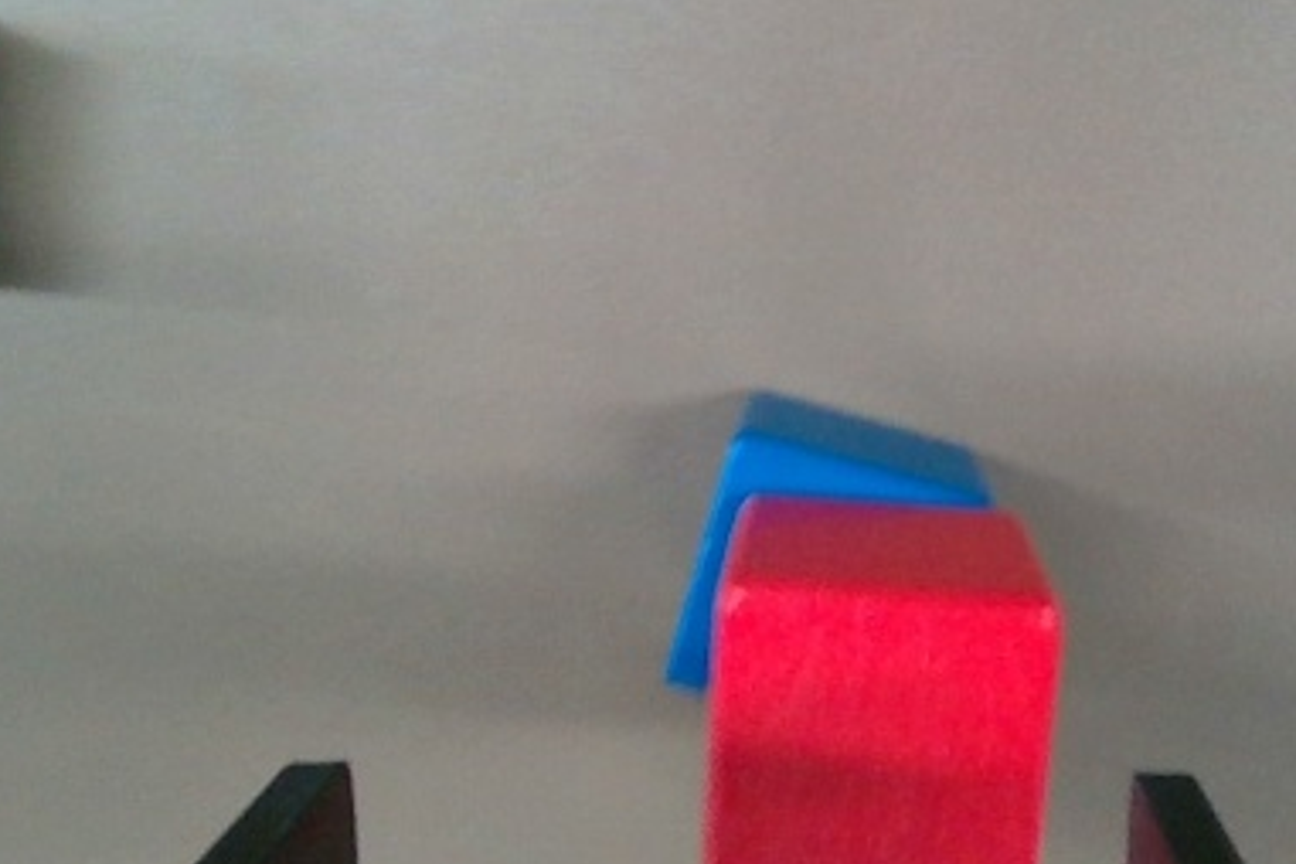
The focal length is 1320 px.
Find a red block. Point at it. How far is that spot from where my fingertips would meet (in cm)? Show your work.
Where the fingertips would meet: at (755, 804), depth ≈ 16.4 cm
Red block: at (889, 634), depth ≈ 17.3 cm
Ahead = object depth − fingertip depth = 17.3 − 16.4 = 0.9 cm
Right of the fingertips ≈ 1.7 cm
Down from the fingertips ≈ -1.9 cm
Total distance = √(ahead² + right² + down²) = √(0.9² + 1.7² + (-1.9)²) = 2.7 cm
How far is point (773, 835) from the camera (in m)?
0.18
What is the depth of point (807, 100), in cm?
27.0
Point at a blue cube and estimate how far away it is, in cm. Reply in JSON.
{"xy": [790, 447], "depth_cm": 23.8}
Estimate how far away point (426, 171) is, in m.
0.27
